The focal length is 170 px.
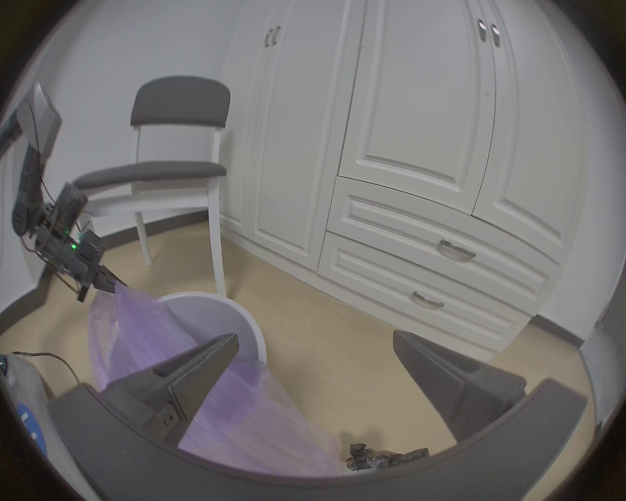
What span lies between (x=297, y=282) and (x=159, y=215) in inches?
38.68

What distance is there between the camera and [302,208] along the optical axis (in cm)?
60.2

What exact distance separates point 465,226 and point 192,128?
1.306 meters

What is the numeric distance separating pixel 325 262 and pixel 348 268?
0.087 m

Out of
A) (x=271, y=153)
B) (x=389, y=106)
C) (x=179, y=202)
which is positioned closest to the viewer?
(x=179, y=202)

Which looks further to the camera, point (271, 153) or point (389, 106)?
point (271, 153)

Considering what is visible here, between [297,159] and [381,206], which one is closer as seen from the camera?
[381,206]

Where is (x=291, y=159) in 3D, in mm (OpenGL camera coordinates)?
(-78, 327, -559)

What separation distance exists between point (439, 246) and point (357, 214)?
0.842 ft

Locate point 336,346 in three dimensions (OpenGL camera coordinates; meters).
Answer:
(0.072, -0.290, -0.469)

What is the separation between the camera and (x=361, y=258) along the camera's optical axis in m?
0.547

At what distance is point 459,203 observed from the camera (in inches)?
13.57

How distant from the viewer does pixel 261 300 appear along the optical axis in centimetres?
59.2

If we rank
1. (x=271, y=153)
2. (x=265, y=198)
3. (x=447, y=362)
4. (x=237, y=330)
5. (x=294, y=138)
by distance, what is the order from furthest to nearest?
(x=265, y=198), (x=271, y=153), (x=294, y=138), (x=237, y=330), (x=447, y=362)

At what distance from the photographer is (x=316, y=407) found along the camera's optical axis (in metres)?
0.305

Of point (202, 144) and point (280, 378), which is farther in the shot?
point (202, 144)

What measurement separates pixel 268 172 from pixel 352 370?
0.743 m

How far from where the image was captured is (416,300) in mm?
486

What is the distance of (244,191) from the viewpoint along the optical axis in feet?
2.410

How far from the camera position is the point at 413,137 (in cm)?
35.2

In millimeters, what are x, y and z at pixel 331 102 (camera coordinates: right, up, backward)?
(58, 460, -418)

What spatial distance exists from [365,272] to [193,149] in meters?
1.116

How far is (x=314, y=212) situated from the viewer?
1.911 feet
